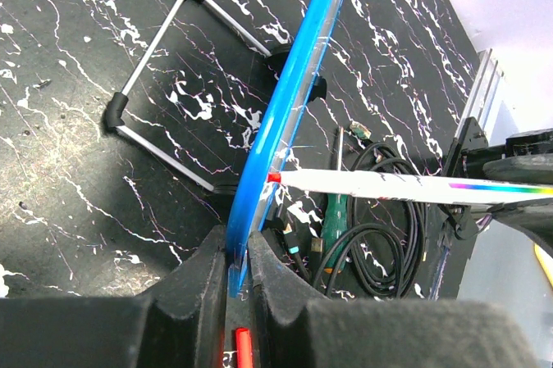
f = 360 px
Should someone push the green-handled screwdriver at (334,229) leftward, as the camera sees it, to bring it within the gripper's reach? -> yes
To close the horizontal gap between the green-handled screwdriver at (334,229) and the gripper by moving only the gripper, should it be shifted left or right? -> right
